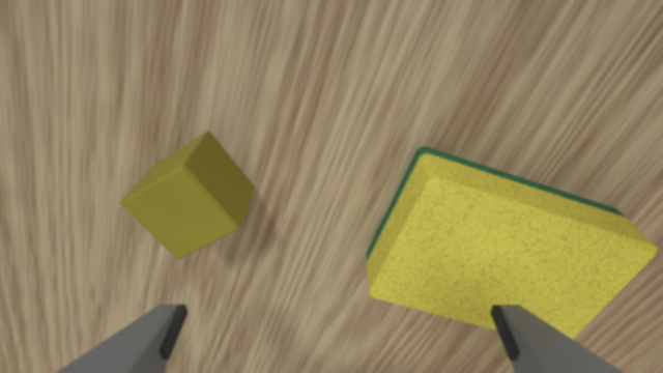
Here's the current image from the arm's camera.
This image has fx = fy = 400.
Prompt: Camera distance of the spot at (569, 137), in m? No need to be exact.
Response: 0.16m from the camera.

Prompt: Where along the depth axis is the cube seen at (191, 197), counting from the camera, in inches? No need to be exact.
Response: About 6in from the camera.

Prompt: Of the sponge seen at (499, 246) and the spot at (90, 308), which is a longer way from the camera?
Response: I'd go with the spot at (90, 308).

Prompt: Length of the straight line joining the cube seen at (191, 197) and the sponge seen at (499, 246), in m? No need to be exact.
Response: About 0.12m.

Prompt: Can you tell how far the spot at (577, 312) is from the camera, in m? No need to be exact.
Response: It's roughly 0.17m from the lens.

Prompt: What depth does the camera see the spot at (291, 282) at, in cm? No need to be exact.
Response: Its depth is about 20cm.

